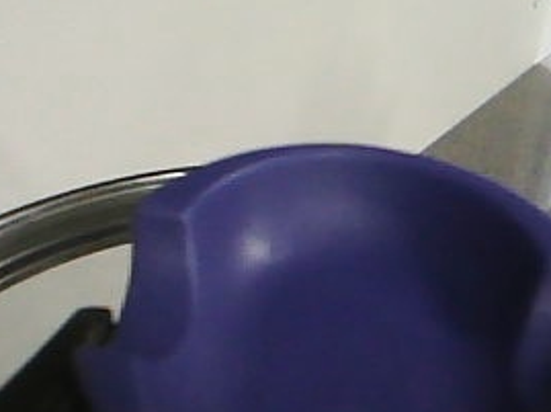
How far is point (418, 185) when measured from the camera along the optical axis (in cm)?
13.1

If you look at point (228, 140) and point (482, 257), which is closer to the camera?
point (482, 257)

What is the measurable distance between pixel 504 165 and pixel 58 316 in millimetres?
464

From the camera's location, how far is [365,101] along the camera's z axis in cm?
61.9

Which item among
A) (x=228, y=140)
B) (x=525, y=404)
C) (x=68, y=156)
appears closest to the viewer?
(x=525, y=404)

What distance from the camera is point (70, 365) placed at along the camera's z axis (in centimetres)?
10.0

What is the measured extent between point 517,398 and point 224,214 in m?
0.04

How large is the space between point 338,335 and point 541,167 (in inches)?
24.78

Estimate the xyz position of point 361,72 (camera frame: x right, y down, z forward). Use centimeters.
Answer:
(5.1, -7.9, 59.8)

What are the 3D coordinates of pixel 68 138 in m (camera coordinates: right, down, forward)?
(-0.081, -0.027, 0.406)

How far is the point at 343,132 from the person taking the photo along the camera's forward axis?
0.61m

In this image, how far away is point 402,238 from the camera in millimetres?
130

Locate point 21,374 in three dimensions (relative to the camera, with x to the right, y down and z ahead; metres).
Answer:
(-0.023, 0.015, 0.098)

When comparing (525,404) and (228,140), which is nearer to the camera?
(525,404)

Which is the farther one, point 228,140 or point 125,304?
point 228,140

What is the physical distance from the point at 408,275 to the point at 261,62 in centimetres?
38.3

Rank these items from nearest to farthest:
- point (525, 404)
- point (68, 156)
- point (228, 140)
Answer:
point (525, 404) → point (68, 156) → point (228, 140)

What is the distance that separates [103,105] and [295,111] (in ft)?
0.52

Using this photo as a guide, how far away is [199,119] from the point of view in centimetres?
47.5

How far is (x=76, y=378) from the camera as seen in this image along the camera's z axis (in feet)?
0.32

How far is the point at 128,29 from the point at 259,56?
10.3cm

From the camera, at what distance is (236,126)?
0.50m

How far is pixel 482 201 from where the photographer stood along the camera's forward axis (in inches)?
5.04
